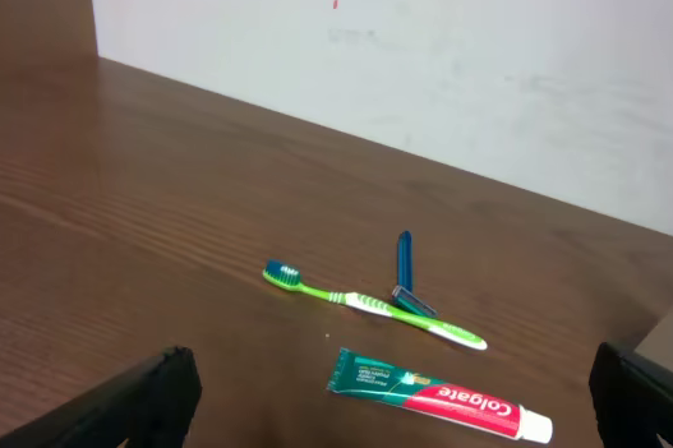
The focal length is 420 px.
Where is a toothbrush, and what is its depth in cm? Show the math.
Pixel: (281, 275)
Edge pixels: (265, 269), (485, 349)
Apparent size = √((485 - 265)² + (349 - 269)²) = 234 px
Physical size ≈ 18.4 cm
Distance from the camera = focal length × physical size / apparent size = 420 × 18.4 / 234 = 33.0 cm
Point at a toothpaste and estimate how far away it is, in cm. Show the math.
Pixel: (365, 378)
Edge pixels: (438, 416), (448, 383)
Apparent size = √((448 - 438)² + (416 - 383)²) = 34 px
Physical size ≈ 2.1 cm
Distance from the camera = focal length × physical size / apparent size = 420 × 2.1 / 34 = 25.9 cm
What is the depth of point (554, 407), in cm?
29.8
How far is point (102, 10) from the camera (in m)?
0.60
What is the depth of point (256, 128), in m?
0.56
